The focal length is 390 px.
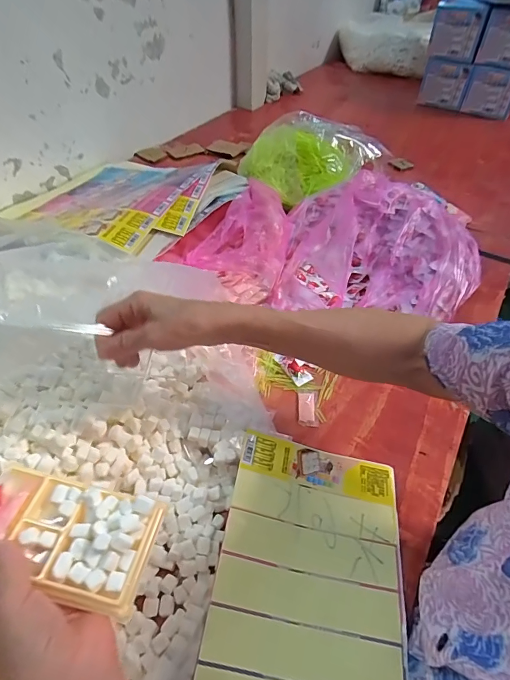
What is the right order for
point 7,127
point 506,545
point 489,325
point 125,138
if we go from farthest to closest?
point 125,138 > point 7,127 > point 489,325 > point 506,545

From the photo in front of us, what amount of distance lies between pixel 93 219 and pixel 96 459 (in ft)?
1.38

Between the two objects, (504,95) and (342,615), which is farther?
(504,95)

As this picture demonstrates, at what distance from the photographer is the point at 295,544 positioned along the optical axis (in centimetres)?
38.5

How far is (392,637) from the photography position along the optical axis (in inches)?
13.46

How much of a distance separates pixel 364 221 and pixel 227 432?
455 mm

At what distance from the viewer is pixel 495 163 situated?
1.03 meters

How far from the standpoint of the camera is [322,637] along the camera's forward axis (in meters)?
0.34

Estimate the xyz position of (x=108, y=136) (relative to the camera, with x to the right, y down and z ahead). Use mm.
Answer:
(-362, -505, 979)

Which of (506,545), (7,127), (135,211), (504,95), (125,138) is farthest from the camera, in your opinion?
(504,95)

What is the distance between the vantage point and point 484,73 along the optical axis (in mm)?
1281

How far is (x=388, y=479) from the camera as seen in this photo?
17.28 inches

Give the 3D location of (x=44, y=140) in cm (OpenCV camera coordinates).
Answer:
(-44.8, -42.6, 84.3)

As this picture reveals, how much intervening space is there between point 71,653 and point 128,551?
68 millimetres

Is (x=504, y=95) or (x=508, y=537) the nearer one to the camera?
(x=508, y=537)

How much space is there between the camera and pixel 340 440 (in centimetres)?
47.6

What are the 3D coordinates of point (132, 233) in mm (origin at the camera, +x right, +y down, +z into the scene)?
(-192, -168, 620)

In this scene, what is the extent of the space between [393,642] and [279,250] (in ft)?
1.66

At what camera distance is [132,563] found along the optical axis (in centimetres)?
27.9

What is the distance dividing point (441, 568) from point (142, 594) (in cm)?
26.1

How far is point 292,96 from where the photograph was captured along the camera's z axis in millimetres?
1442

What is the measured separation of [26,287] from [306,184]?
1.804ft
